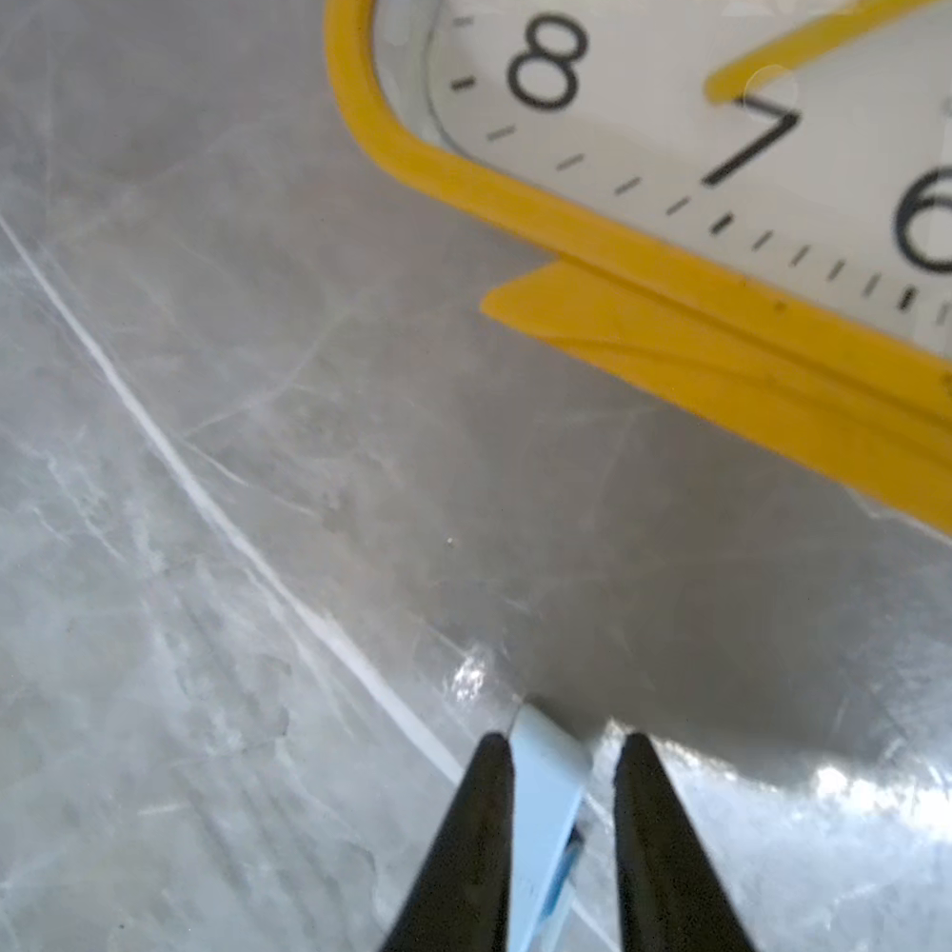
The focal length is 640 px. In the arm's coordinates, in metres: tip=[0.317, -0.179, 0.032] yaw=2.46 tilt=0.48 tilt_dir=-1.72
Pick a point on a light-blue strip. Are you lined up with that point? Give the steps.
Light-blue strip: at (544, 827)
Where the gripper would land: (592, 699)
Gap right in the image ≈ -0.008 m
Gap up in the image ≈ -0.022 m
Image right, in the arm's axes = (cos(yaw), sin(yaw)) = (cos(2.46), sin(2.46)) = (-0.777, 0.630)
Image up, in the arm's axes = (-sin(yaw), cos(yaw)) = (-0.630, -0.777)
Move = gap right · image right + gap up · image up = -0.008 · (-0.777, 0.630) + (-0.022) · (-0.630, -0.777) = (0.020, 0.012) m
Goal = tip + move = (0.317, -0.179) + (0.020, 0.012) = (0.337, -0.167) m
Distance to move = √(0.020² + 0.012²) = 0.023 m
Lined up (within 0.02 m)? 0.023 ≥ 0.02, so no
